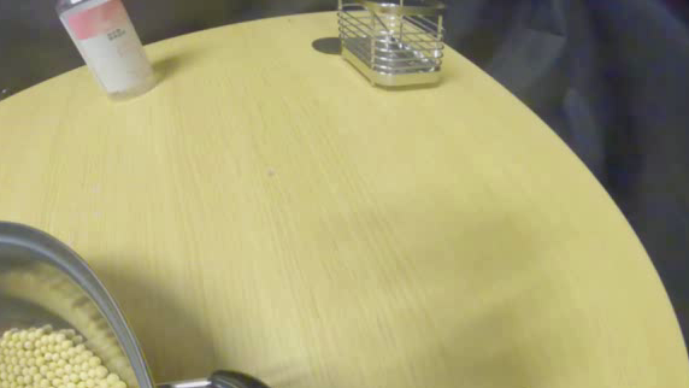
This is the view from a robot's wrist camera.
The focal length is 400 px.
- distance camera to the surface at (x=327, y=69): 0.39 metres
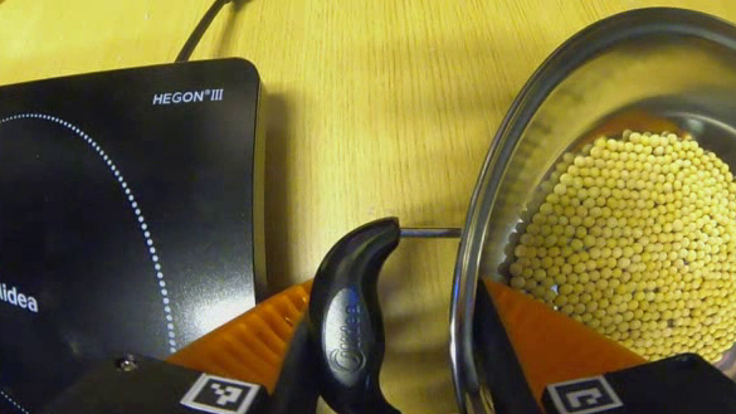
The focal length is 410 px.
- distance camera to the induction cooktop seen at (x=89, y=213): 0.15 metres
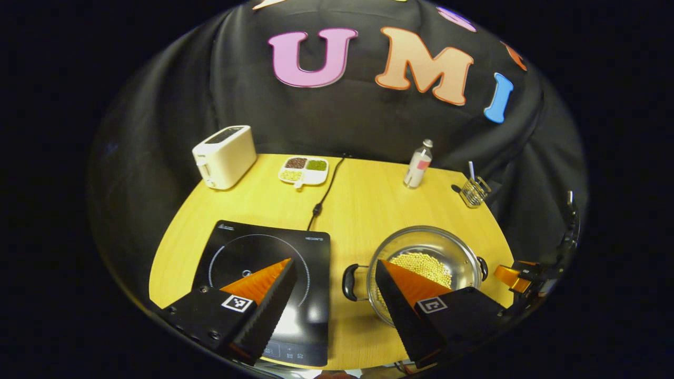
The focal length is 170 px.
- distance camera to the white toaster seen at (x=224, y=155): 0.41 metres
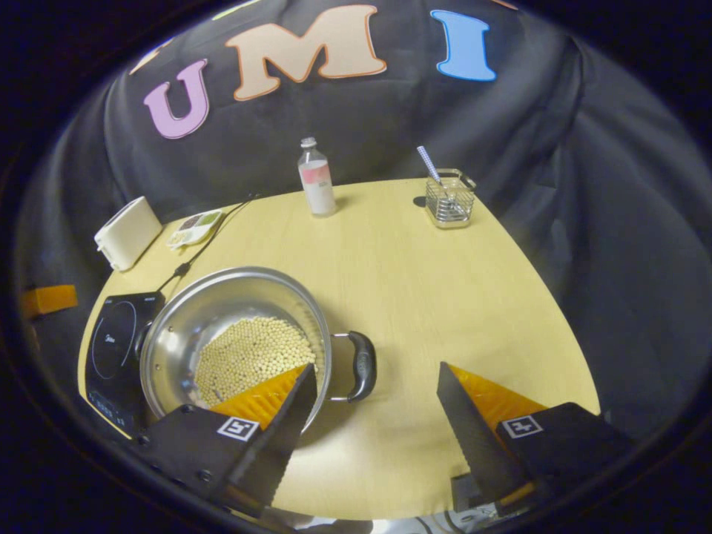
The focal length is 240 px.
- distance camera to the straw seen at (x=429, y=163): 0.42 metres
